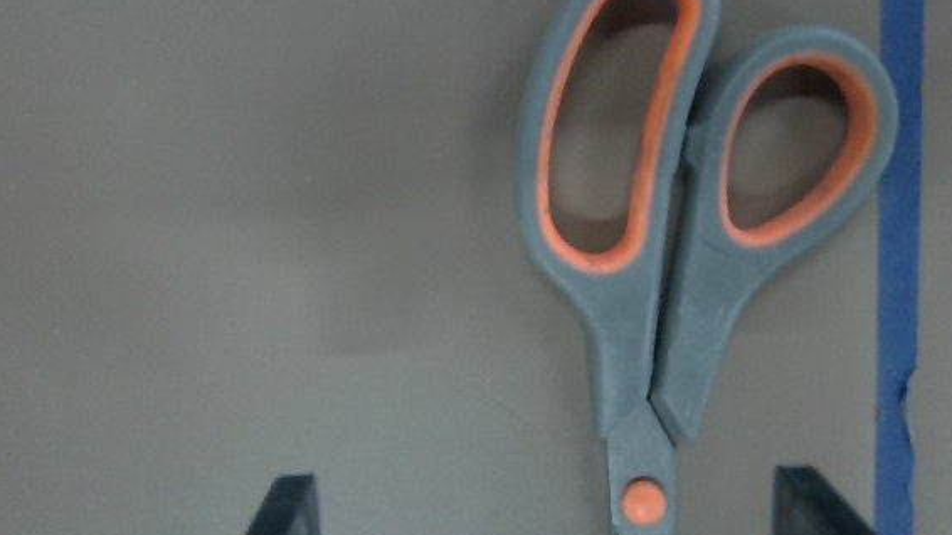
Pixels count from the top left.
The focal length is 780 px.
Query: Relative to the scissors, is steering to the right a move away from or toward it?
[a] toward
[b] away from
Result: a
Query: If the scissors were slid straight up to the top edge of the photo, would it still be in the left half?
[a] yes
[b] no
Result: b
